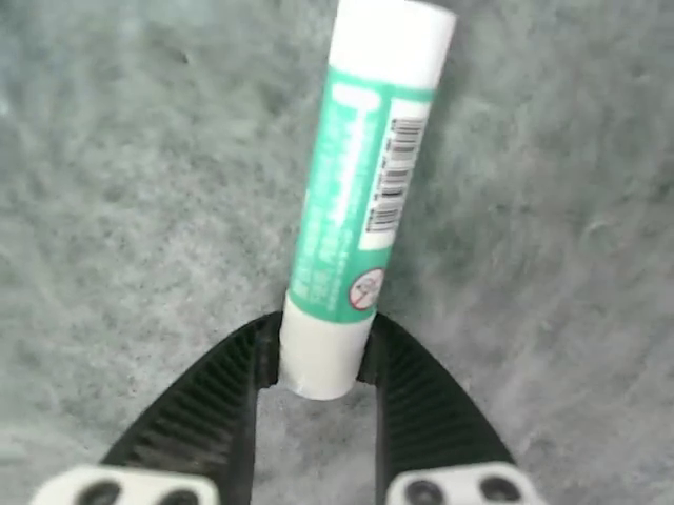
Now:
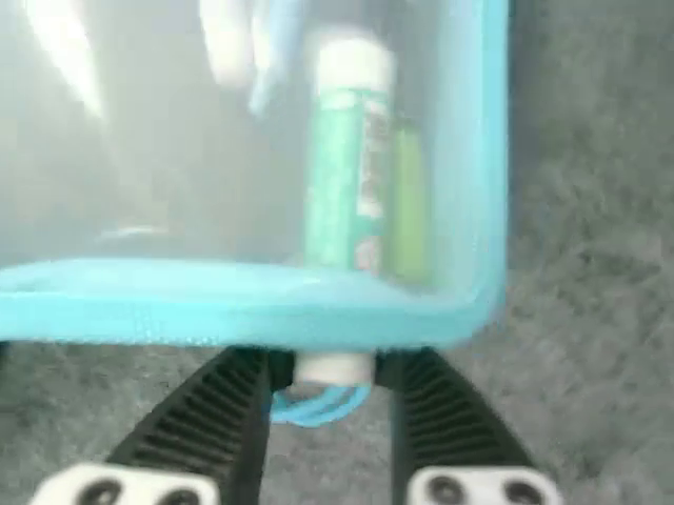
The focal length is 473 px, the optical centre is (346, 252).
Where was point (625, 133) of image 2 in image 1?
out of view
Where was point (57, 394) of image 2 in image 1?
out of view
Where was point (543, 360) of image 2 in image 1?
[183, 272]
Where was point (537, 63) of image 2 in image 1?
out of view
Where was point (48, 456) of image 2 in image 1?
out of view
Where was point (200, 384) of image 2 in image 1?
on the gripper
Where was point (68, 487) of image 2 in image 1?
on the gripper
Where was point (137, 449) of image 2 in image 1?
on the gripper
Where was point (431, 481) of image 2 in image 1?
on the gripper
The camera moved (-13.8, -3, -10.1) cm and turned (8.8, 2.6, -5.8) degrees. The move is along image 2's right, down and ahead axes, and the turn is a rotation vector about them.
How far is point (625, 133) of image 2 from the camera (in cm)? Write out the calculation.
Match in image 1: out of view, so can't triangulate
Depth ≈ 19.2 cm
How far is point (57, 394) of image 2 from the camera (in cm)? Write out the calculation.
Match in image 1: out of view, so can't triangulate
Depth ≈ 21.9 cm
